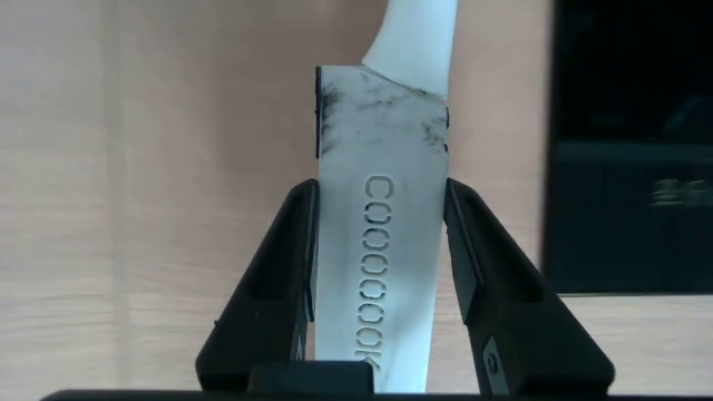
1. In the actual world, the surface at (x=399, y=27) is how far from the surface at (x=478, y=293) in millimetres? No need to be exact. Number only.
85
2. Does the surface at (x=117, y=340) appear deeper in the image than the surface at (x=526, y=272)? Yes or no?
yes
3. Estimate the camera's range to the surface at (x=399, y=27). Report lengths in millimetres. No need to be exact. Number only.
117
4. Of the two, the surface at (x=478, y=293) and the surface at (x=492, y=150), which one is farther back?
surface at (x=492, y=150)
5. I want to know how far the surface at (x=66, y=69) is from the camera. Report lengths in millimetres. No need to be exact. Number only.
166
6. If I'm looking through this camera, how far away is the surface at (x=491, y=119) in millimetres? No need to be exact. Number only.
175
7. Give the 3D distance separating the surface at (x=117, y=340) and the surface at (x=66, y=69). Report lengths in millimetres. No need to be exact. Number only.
129
